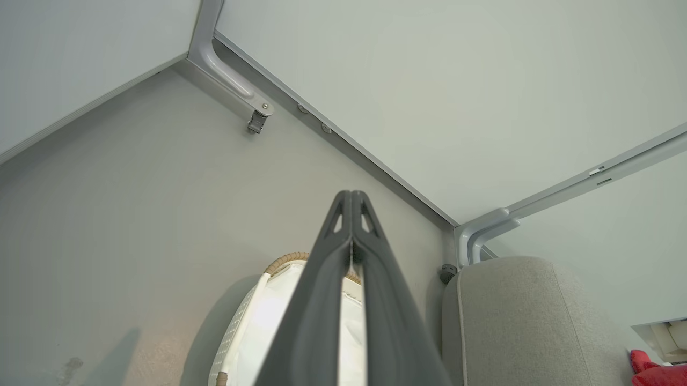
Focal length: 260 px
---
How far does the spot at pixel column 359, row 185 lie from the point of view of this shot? around 0.797 m
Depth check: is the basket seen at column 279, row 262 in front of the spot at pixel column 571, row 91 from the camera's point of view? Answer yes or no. yes
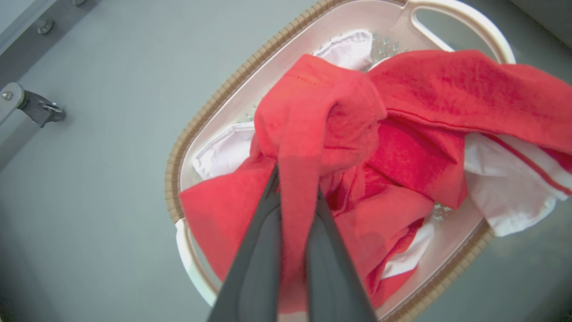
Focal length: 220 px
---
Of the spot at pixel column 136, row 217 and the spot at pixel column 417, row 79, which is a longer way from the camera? the spot at pixel column 136, row 217
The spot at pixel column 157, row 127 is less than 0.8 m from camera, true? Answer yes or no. yes
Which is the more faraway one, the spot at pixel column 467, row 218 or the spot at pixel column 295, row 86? the spot at pixel column 467, row 218
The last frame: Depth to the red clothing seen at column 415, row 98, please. around 0.169 m
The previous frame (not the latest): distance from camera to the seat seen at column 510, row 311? around 0.533 m
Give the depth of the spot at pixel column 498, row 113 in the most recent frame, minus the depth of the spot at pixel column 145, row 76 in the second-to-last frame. -0.330 m
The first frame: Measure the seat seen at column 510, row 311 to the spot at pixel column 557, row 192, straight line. around 0.411 m
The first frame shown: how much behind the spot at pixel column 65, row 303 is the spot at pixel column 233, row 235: around 0.179 m
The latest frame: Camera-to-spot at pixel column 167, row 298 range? around 0.327 m
